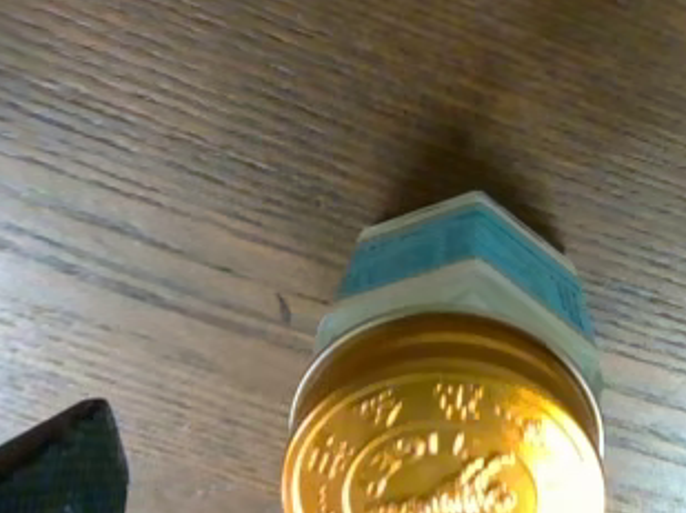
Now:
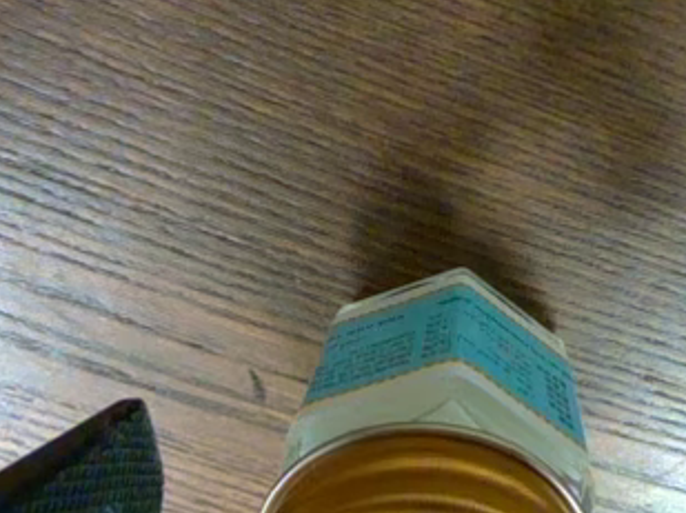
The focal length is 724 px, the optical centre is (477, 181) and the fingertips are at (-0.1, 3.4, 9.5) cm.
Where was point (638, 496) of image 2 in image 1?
[643, 415]
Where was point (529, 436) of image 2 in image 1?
[543, 326]
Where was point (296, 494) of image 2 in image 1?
[329, 371]
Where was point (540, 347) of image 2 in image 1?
[551, 262]
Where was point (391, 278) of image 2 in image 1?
[411, 203]
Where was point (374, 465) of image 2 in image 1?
[401, 341]
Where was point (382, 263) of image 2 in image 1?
[402, 189]
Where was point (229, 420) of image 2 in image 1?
[257, 342]
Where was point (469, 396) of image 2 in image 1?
[487, 289]
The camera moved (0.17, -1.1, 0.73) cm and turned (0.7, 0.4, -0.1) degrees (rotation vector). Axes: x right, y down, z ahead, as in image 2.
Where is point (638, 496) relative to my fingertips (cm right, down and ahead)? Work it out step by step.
Same point in image 1: (643, 415)
Lens distortion: small
Corrected for the turn = (643, 415) rotated by (-0.7, -0.4, 0.1) degrees = (638, 425)
Shift in y = 425 - 496 = -71 px
Pixels from centre = 425 - 181 = 244 px
Depth = (focal length × move down - pixels from centre × move ahead) / shift = (724 × (-1.1) - 244 × 0.73) / (-71) = (-796.4 - 178.12) / (-71) = -974.52 / (-71) = 13.7 cm
Right of the camera = (x - centre x) × depth / focal length = (638 - 477) × 13.7 / 724 = 3.0 cm
Down from the camera = (y - centre y) × depth / focal length = (496 - 181) × 13.7 / 724 = 6.0 cm
From the fingertips = (right, down, depth) - fingertips = (3.0, 6.0, 13.7) - (-0.1, 3.4, 9.5) = (3.1, 2.6, 4.2) cm
Is that point where the fingertips would close? no
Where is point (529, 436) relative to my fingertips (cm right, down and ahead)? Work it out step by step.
Same point in image 1: (543, 326)
Lens distortion: small
Corrected for the turn = (543, 326) rotated by (-0.7, -0.4, 0.1) degrees = (538, 335)
Shift in y = 335 - 436 = -101 px
Pixels from centre = 335 - 181 = 154 px
Depth = (focal length × move down - pixels from centre × move ahead) / shift = (724 × (-1.1) - 154 × 0.73) / (-101) = (-796.4 - 112.42) / (-101) = -908.82 / (-101) = 9.0 cm
Right of the camera = (x - centre x) × depth / focal length = (529 - 477) × 9.0 / 724 = 0.6 cm
Down from the camera = (y - centre y) × depth / focal length = (436 - 181) × 9.0 / 724 = 3.2 cm
From the fingertips = (right, down, depth) - fingertips = (0.6, 3.2, 9.0) - (-0.1, 3.4, 9.5) = (0.7, -0.2, -0.5) cm
Is that point where the fingertips would close? yes
